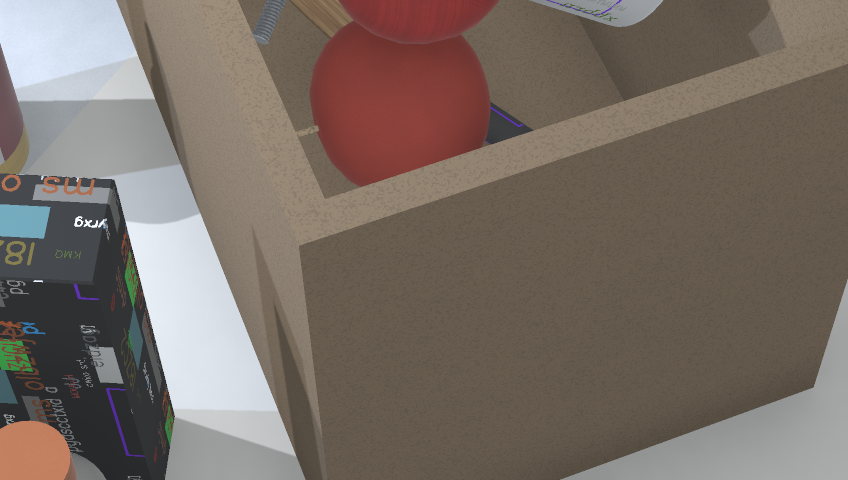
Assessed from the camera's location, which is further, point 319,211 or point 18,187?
point 18,187

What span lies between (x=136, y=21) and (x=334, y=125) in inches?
4.92

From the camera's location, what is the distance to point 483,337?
0.651 metres

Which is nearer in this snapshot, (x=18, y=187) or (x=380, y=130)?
(x=18, y=187)

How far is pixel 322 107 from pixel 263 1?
14.7cm

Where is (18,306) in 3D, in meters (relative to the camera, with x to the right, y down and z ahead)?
(-0.130, 0.021, 0.639)

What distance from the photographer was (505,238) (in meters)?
0.605

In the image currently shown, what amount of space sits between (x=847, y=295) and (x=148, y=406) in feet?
0.943

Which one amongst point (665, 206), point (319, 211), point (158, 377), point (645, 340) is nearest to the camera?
point (319, 211)

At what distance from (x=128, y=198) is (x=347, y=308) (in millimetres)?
261

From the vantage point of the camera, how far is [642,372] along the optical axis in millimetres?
718

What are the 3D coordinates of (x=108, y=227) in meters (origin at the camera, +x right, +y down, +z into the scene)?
(-0.101, -0.004, 0.640)

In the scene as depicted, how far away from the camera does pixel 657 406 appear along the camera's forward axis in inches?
29.40

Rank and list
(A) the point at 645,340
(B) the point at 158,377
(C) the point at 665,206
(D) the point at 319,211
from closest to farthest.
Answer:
(D) the point at 319,211 < (C) the point at 665,206 < (A) the point at 645,340 < (B) the point at 158,377

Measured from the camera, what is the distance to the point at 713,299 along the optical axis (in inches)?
27.24

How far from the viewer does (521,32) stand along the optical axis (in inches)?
34.75

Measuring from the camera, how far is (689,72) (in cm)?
77.2

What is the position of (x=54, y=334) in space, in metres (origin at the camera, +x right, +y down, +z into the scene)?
(-0.121, 0.031, 0.653)

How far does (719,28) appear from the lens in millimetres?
726

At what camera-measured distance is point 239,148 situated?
0.628m

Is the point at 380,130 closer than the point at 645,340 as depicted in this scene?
No

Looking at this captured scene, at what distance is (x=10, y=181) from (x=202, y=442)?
0.565ft

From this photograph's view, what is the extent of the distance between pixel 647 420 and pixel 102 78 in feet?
0.958
